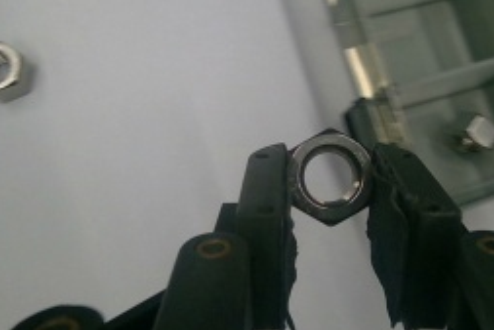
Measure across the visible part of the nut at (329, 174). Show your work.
Actual size ~ 2.0 cm
Endpoints: (311, 138), (349, 215)
Size in pixels = sqrt((349 - 311)**2 + (215 - 138)**2) = 86 px
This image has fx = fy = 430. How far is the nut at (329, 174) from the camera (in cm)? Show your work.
Distance = focal length * actual size / size in pixels = 430 * 2.0 / 86 = 10.0 cm
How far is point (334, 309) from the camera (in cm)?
18.6
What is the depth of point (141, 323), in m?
0.06
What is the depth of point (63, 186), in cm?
17.9
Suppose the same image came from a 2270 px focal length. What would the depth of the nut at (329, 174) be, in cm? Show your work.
Distance = focal length * actual size / size in pixels = 2270 * 2.0 / 86 = 52.8 cm
